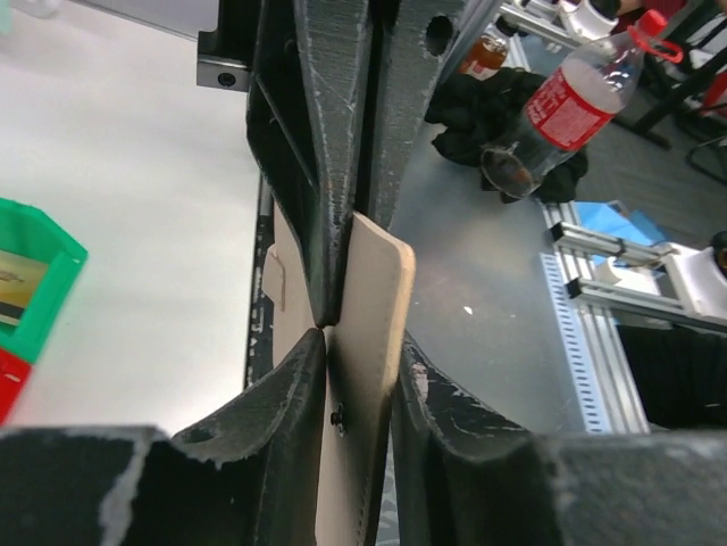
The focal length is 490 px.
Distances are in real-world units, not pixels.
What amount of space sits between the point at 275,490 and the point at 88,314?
1.612ft

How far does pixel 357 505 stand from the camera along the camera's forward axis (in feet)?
0.399

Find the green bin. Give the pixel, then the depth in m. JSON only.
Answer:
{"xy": [44, 239], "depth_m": 0.449}

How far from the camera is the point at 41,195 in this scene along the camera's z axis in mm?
519

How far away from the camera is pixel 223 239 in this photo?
58.5 cm

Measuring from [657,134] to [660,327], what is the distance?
9.240 ft

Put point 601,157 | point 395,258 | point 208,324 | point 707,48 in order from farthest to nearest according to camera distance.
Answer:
point 707,48, point 601,157, point 208,324, point 395,258

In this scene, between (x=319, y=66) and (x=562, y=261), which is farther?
(x=562, y=261)

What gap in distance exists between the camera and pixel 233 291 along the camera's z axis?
1.824 feet

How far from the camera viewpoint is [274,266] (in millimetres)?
227

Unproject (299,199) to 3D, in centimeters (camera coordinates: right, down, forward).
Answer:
(-2.0, -2.3, 15.7)

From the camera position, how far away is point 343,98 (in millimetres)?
122

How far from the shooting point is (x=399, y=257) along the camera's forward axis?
100 mm

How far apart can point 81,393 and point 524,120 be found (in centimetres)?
67.3

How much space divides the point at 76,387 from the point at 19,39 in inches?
18.01

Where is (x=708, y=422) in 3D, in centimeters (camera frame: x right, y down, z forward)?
(64.6, 28.0, 91.3)

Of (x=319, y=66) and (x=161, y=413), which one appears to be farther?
(x=161, y=413)

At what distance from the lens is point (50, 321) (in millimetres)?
432
